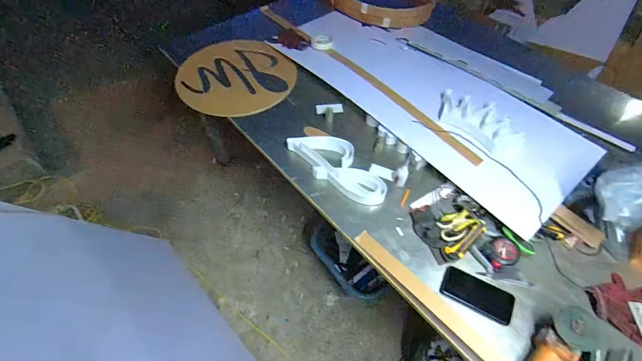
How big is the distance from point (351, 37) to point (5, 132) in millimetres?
1760

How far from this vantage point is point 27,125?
5.412 feet

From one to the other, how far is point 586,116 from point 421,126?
119.0 cm

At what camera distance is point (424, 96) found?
47.49 inches

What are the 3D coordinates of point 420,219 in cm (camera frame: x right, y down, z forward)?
(27.4, 10.8, 86.7)

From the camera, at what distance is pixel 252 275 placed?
1.54m

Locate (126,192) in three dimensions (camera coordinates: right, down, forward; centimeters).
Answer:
(-101.2, 6.6, 170.6)

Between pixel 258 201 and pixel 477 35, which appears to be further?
pixel 477 35

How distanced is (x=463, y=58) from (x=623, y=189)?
727 mm

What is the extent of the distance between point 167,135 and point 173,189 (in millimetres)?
287

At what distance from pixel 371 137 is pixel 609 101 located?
1.25m

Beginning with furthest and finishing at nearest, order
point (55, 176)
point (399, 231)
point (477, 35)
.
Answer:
point (477, 35) > point (55, 176) > point (399, 231)

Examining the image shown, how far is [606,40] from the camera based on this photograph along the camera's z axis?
1580 mm

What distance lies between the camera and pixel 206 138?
176.8 centimetres

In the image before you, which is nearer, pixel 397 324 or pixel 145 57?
pixel 397 324

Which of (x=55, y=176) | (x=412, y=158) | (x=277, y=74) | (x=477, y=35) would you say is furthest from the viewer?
(x=477, y=35)

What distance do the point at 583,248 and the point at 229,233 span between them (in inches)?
57.00

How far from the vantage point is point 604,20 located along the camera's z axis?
5.092 feet

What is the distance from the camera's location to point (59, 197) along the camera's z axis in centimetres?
165.6

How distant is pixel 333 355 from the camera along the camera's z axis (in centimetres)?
135.6

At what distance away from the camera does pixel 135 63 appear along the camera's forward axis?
5.061ft

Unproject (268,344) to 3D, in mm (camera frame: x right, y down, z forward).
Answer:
(-216, 681, 1327)

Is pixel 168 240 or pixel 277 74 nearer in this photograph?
pixel 277 74
